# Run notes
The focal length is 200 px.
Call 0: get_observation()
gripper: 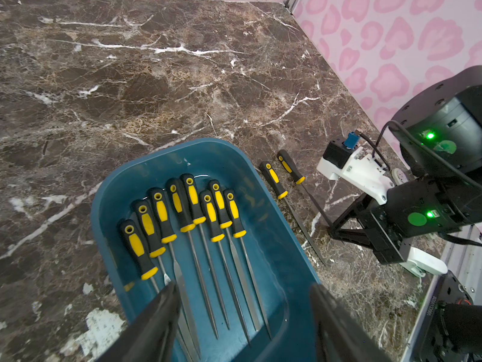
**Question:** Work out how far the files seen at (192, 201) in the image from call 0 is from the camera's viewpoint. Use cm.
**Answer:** 25.1 cm

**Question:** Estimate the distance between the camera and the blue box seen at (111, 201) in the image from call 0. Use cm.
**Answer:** 19.6 cm

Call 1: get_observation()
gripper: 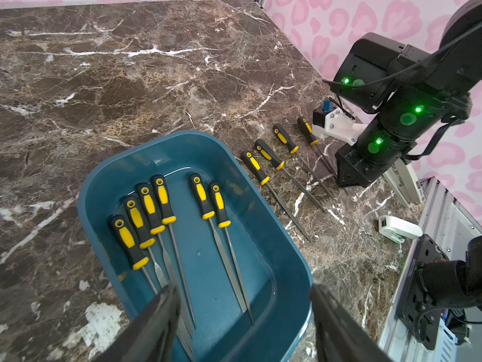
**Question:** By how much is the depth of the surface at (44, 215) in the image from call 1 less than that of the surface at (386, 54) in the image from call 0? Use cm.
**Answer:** 29.4 cm

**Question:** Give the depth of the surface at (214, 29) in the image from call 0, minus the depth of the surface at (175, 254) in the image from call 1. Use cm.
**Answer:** 17.8 cm

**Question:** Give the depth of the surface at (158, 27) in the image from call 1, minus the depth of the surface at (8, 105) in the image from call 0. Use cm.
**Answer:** 17.0 cm

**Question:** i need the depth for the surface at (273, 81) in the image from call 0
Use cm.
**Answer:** 42.8 cm

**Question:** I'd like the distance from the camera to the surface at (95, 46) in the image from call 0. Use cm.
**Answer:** 30.3 cm

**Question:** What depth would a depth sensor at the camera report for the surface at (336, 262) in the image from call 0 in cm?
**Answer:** 31.5 cm

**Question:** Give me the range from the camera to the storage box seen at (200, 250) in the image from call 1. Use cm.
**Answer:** 25.9 cm

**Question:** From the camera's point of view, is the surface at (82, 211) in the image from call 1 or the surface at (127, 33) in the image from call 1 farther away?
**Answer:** The surface at (127, 33) in the image from call 1

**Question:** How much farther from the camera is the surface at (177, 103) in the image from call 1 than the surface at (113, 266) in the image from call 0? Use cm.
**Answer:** 18.7 cm

